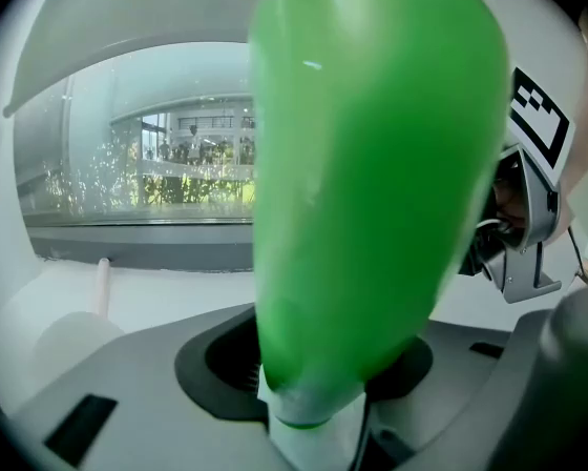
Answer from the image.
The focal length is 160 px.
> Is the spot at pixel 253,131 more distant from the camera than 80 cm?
No
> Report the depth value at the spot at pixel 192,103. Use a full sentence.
From the look of it, the spot at pixel 192,103 is 25.6 cm from the camera.
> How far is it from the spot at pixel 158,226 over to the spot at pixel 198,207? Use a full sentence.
From the spot at pixel 158,226 to the spot at pixel 198,207 it is 10.4 cm.
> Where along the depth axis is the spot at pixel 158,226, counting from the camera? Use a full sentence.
Along the camera's viewing axis, the spot at pixel 158,226 is 27.4 cm out.
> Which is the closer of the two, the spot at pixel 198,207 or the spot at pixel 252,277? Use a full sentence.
The nearer to the camera, of the spot at pixel 198,207 and the spot at pixel 252,277, is the spot at pixel 252,277.
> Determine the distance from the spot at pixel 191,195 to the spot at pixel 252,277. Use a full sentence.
A string stretched from the spot at pixel 191,195 to the spot at pixel 252,277 would measure 25.9 cm.
